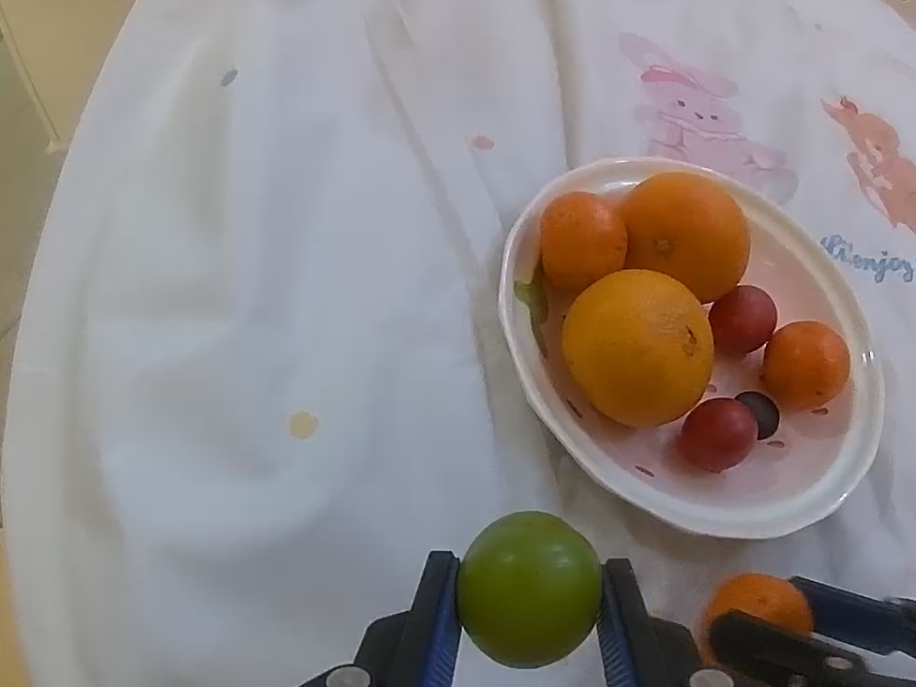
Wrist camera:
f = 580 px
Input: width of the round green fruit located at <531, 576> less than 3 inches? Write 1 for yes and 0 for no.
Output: 1
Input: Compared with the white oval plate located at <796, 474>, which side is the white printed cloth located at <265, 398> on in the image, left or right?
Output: left
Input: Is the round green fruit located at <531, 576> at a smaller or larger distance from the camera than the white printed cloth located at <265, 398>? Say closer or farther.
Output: closer
